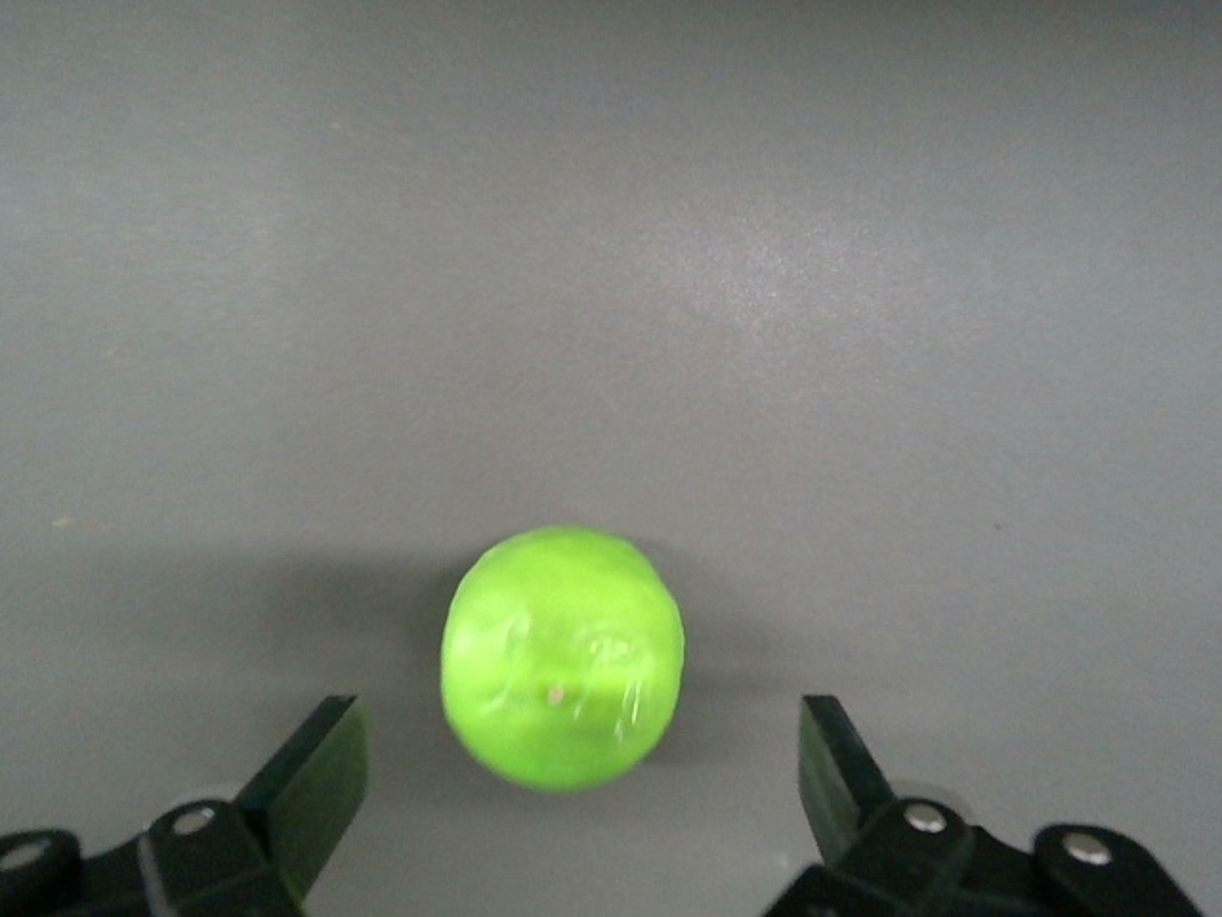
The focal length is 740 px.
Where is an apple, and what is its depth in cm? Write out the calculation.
Pixel: (562, 656)
Endpoints: (552, 790), (572, 527)
Size in pixels = √((572 - 552)² + (790 - 527)²) = 264 px
Physical size ≈ 7.1 cm
Depth = focal length · physical size / size in pixels = 740 · 7.1 / 264 = 19.9 cm
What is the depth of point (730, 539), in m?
0.27
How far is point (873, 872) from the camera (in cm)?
9.1
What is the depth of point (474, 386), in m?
0.26
